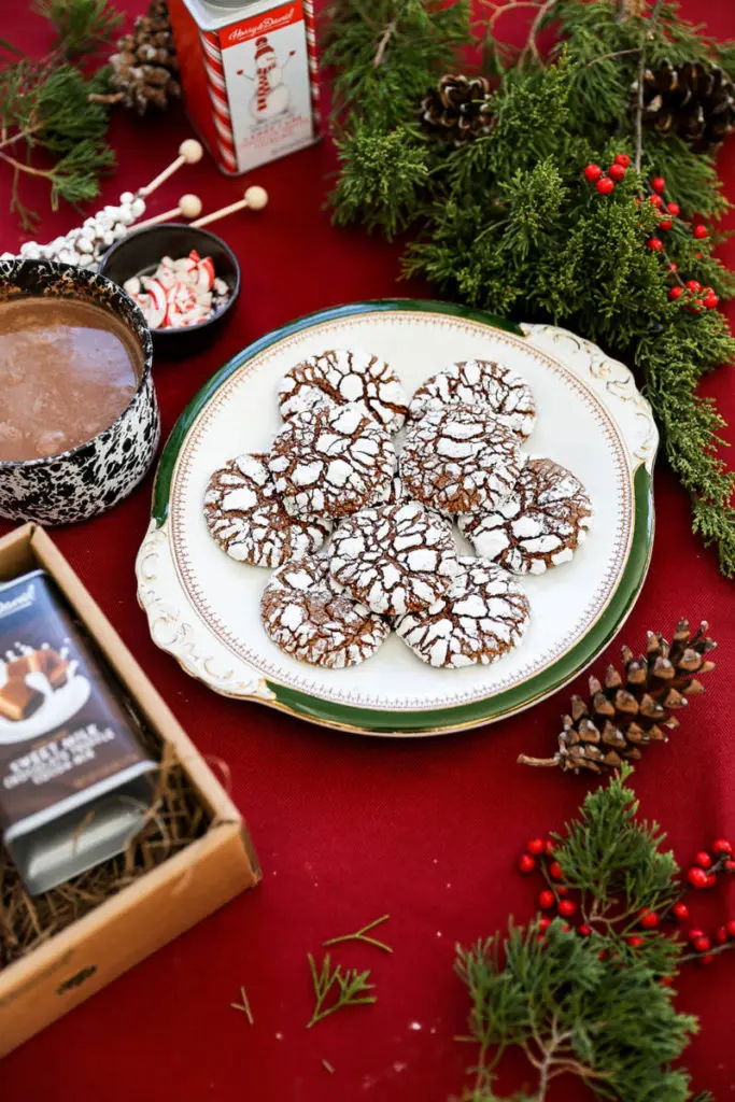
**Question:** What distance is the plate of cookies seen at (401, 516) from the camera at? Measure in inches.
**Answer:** 30.2 inches

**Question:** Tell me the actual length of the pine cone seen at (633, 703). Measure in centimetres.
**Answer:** 11.0 centimetres

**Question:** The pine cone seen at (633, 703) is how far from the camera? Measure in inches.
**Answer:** 28.4 inches

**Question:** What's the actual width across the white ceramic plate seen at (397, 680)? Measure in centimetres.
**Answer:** 28.1 centimetres

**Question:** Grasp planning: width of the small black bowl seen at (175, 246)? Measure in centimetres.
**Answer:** 7.8 centimetres

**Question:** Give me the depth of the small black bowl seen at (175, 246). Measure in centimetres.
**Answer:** 87.2 centimetres

